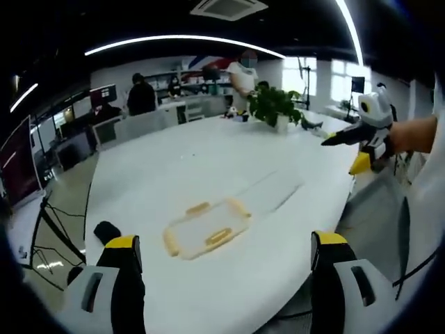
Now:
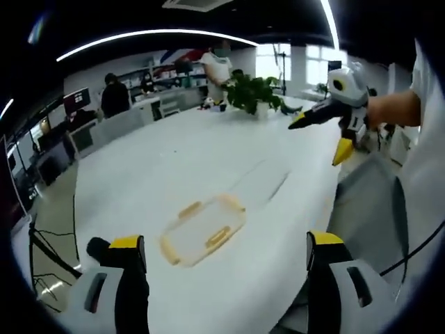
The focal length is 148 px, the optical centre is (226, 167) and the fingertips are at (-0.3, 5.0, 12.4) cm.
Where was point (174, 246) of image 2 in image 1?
[175, 239]
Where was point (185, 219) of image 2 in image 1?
[191, 217]
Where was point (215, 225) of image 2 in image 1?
[218, 226]
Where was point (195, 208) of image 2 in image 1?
[202, 208]
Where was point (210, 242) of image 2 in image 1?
[210, 240]
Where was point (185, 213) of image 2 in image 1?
[192, 211]
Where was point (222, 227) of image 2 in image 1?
[223, 228]
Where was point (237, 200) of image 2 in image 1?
[243, 205]
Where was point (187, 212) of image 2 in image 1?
[194, 210]
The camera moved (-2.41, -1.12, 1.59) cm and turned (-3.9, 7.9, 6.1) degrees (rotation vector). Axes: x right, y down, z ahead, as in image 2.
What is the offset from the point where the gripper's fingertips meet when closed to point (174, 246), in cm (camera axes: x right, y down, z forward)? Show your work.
In image 1: (175, 239)
Lens distortion: too large to triangulate
Estimated depth ≈ 26.4 cm
Right of the camera ≈ -10.9 cm
Down from the camera ≈ 16.5 cm
Offset = (right, down, depth) - fingertips = (-10.9, 16.5, 26.4) - (-0.3, 5.0, 12.4) = (-10.6, 11.5, 14.0) cm
Between the fingers? no
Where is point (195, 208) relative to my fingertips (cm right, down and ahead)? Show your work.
In image 1: (202, 208)
Lens distortion: too large to triangulate
Estimated depth ≈ 32.8 cm
Right of the camera ≈ -7.2 cm
Down from the camera ≈ 9.5 cm
Offset = (right, down, depth) - fingertips = (-7.2, 9.5, 32.8) - (-0.3, 5.0, 12.4) = (-6.9, 4.5, 20.4) cm
Between the fingers? no
